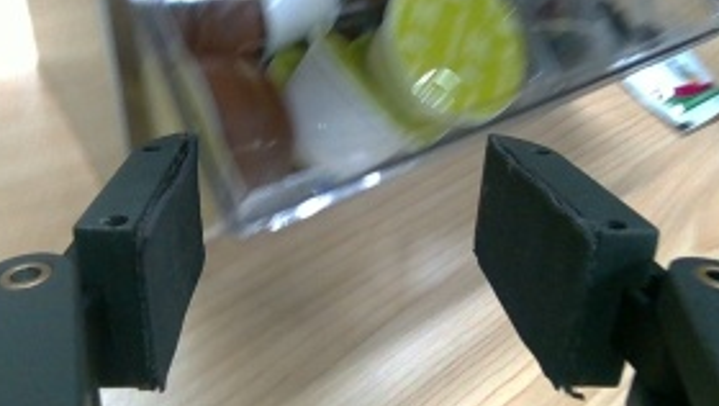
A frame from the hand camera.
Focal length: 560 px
What distance separates point (x=301, y=170) from point (x=376, y=178)?
(A) 0.099 m
(B) 0.046 m
(C) 0.022 m
(D) 0.212 m
C
Estimate how far point (x=561, y=57) lies from point (x=32, y=1) in the physical scene.
(A) 0.213 m
(B) 0.109 m
A
distance camera point (x=561, y=57)
(A) 0.060 m
(B) 0.229 m
(C) 0.117 m
B
Point (x=55, y=332) and point (x=32, y=1): which one is nearer to the camera?
(A) point (x=32, y=1)
(B) point (x=55, y=332)
B
So how far away from us is point (x=376, y=178) in this picture?
(A) 0.161 m
(B) 0.262 m
A
depth of point (x=301, y=170)
(A) 0.242 m
(B) 0.101 m
(C) 0.156 m
(D) 0.065 m
C
